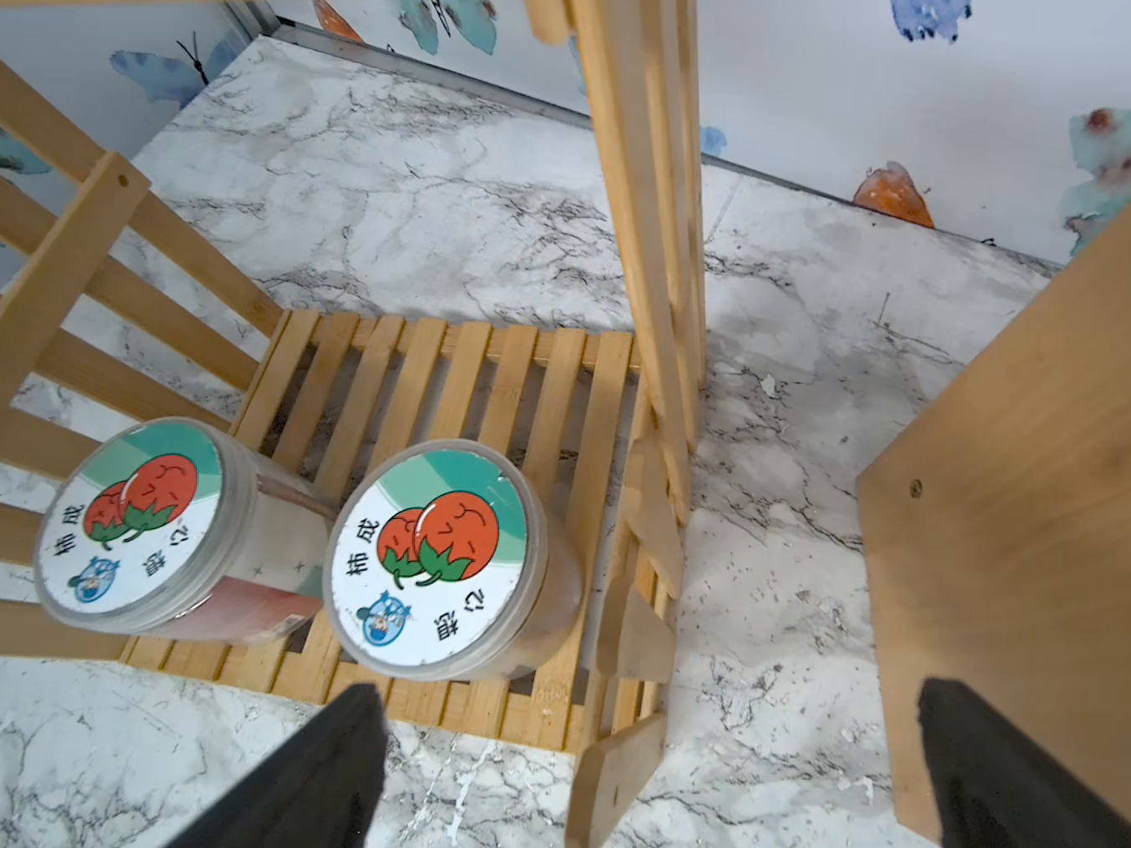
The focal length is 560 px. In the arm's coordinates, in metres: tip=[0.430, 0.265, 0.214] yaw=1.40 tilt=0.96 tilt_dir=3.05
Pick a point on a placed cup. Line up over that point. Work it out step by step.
Placed cup: pixel (454, 586)
Where the gripper would land: (684, 721)
Error right in the image ≈ -0.079 m
Error up in the image ≈ 0.039 m
Image right, in the arm's axes = (cos(yaw), sin(yaw)) = (cos(1.40), sin(1.40)) = (0.170, 0.985)
Image up, in the arm's axes = (-sin(yaw), cos(yaw)) = (-0.985, 0.170)
Move = error right × image right + error up × image up = -0.079 × (0.170, 0.985) + 0.039 × (-0.985, 0.170) = (-0.052, -0.071) m
Target = tip + move = (0.430, 0.265) + (-0.052, -0.071) = (0.378, 0.194) m
Length of the move = √((-0.052)² + (-0.071)²) = 0.088 m
Lined up before moving (within 0.02 m)? 0.088 ≥ 0.02, so no
